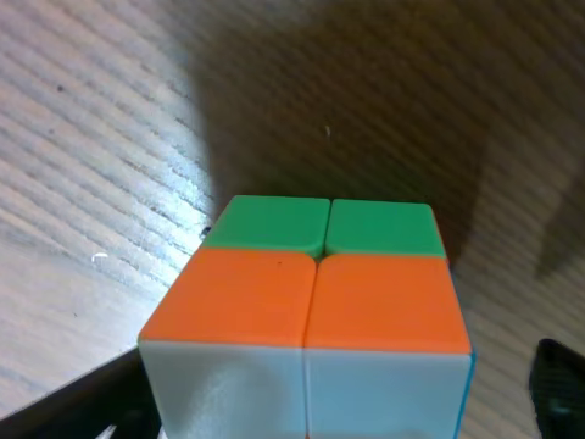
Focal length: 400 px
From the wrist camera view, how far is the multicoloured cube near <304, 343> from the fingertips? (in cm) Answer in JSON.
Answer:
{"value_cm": 4.1}
